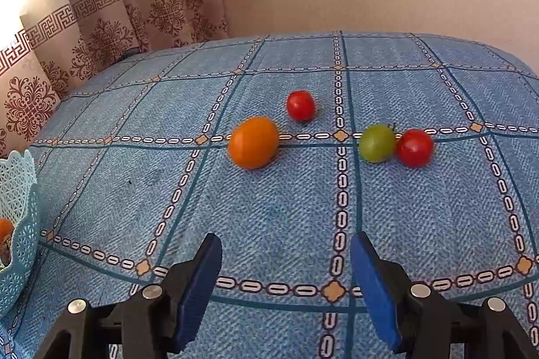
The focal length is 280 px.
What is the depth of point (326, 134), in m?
0.225
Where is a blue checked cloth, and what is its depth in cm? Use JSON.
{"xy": [288, 212], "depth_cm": 17.9}
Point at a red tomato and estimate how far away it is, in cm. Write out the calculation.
Location: (300, 106)
Opposite edges: (298, 90), (302, 122)
Apparent size = √((302 − 298)² + (122 − 90)²) = 32 px
Real size ≈ 2.8 cm
Distance = focal length × real size / apparent size = 280 × 2.8 / 32 = 24.5 cm
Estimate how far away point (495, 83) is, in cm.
23.8
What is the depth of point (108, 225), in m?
0.185
